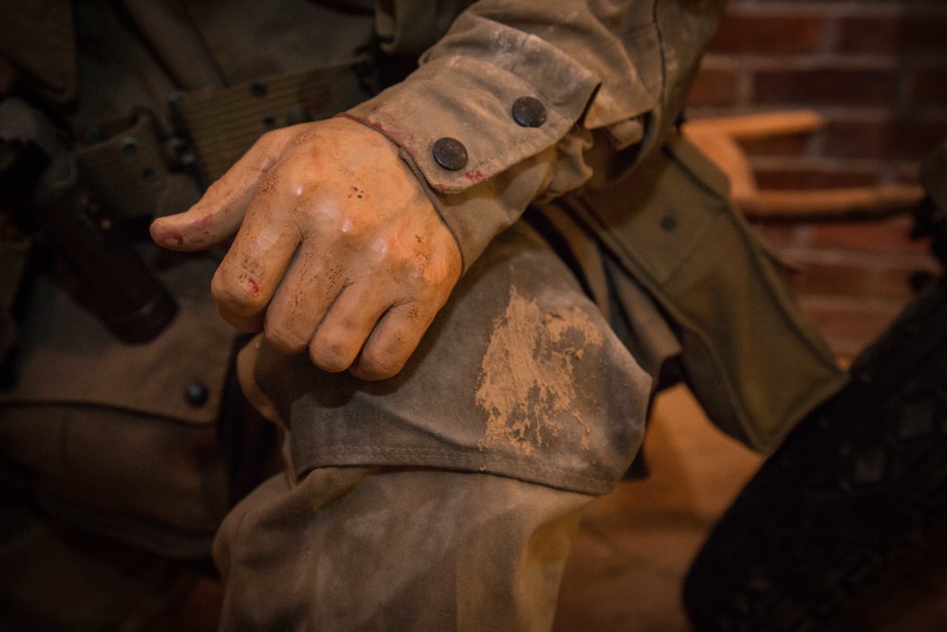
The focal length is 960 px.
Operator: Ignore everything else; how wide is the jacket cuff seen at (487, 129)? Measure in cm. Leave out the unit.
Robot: 7.1
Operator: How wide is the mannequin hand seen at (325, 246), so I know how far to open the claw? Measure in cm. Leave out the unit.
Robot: 8.6
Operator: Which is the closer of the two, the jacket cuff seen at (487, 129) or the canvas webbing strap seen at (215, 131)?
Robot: jacket cuff
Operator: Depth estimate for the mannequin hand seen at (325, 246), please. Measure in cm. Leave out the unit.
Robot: 35.2
